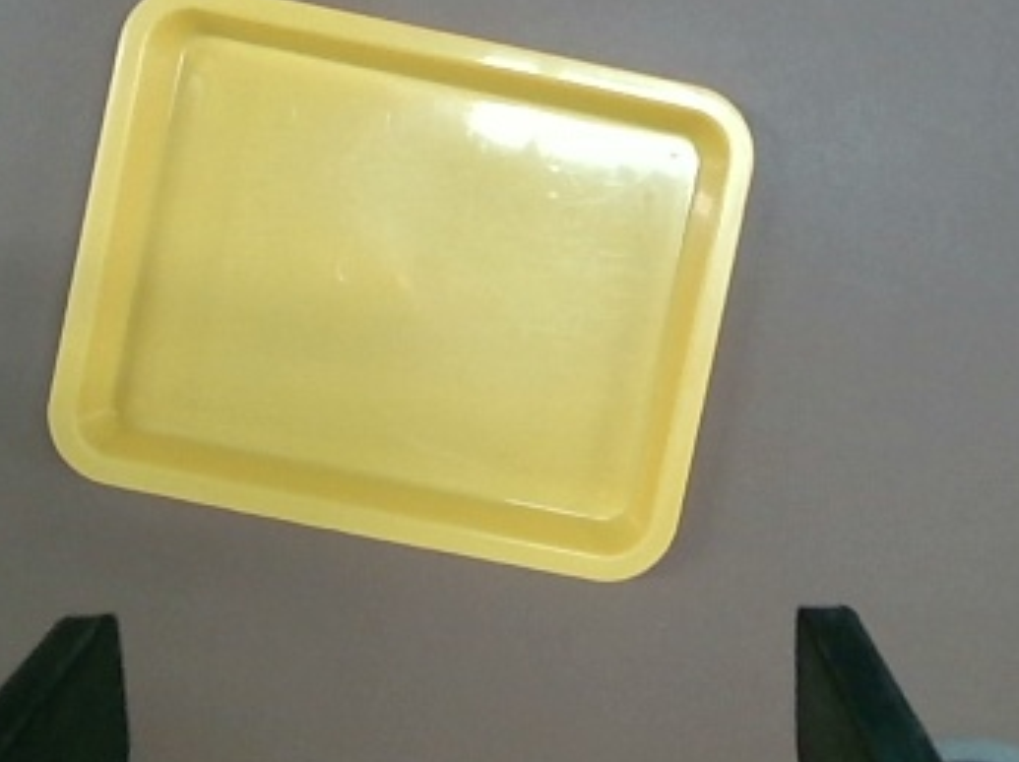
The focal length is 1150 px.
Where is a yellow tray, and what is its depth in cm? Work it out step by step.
Location: (400, 285)
Edge pixels: (87, 220), (713, 345)
Span in the image = sqrt((713 - 87)**2 + (345 - 220)**2) = 638 px
Actual span ~ 32.9 cm
Depth = focal length * actual span / span in the image = 1150 * 32.9 / 638 = 59.3 cm
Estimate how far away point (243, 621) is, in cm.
61.7
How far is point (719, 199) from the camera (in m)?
0.594
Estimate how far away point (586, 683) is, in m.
0.621
